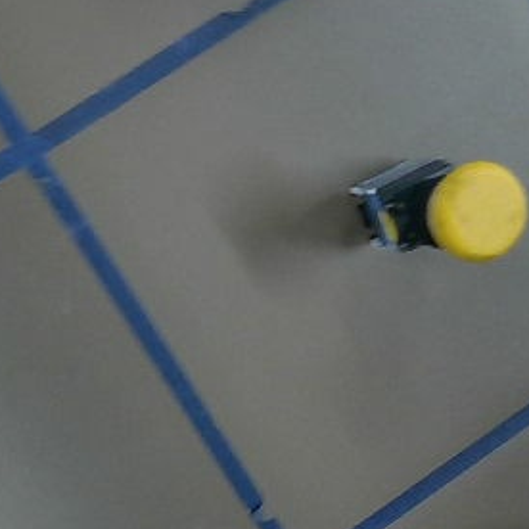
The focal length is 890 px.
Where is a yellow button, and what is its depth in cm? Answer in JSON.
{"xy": [478, 206], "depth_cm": 33.2}
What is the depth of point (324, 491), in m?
0.425
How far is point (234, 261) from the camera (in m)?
0.399
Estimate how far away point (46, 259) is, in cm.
38.2
